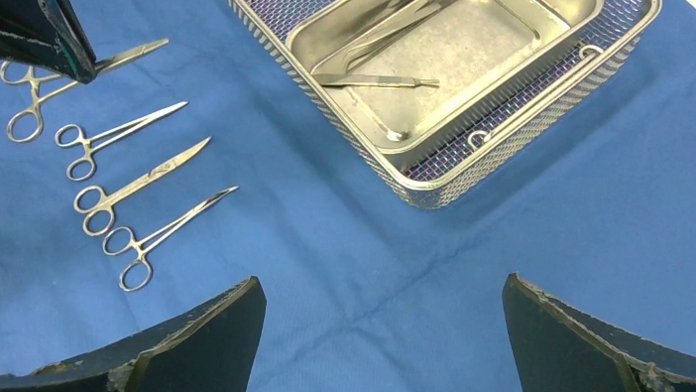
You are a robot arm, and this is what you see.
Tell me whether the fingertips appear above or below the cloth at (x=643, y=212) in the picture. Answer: below
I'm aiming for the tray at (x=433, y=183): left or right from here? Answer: right
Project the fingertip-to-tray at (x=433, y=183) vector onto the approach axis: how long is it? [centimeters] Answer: 13.0 centimeters
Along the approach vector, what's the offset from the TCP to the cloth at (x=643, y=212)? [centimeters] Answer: 14.6 centimeters
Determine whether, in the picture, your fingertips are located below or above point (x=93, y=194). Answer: below
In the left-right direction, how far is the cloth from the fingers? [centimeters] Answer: right by 20.3 centimeters
